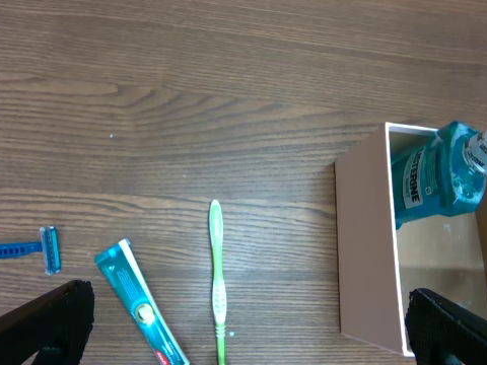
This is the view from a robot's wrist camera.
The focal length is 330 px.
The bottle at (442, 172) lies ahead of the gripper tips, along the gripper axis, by 162mm.
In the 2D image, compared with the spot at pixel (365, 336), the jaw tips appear higher.
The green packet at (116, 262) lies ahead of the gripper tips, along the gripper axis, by 168mm.
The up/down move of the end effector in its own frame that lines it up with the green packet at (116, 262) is 125mm down.
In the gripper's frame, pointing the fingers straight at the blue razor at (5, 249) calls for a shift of 217mm to the left and 110mm down.
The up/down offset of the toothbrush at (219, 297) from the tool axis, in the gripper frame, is 159mm down.
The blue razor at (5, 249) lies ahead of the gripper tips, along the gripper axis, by 165mm.
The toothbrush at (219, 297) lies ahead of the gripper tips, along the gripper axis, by 159mm.
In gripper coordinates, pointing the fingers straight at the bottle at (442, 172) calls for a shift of 151mm to the right and 32mm down.
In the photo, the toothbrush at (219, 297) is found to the left of the gripper.
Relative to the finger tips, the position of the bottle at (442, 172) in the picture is higher.
